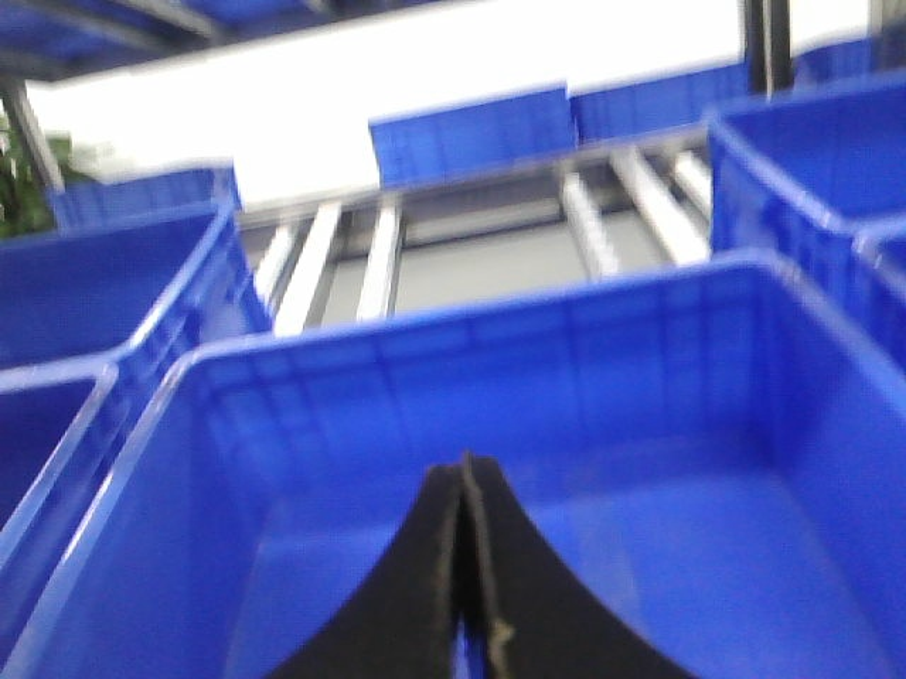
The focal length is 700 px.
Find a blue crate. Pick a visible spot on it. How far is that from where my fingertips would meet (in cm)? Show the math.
Where the fingertips would meet: at (466, 514), depth ≈ 11.7 cm
Blue crate: at (470, 140), depth ≈ 152.6 cm
Forward = object depth - fingertip depth = 152.6 - 11.7 = 140.9 cm
Right of the fingertips ≈ 4.6 cm
Down from the fingertips ≈ -43.2 cm
Total distance = sqrt(forward^2 + right^2 + down^2) = sqrt(140.9^2 + 4.6^2 + (-43.2)^2) = 147.4 cm
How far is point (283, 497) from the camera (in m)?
0.583
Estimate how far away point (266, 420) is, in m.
0.541
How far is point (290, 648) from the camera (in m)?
0.476
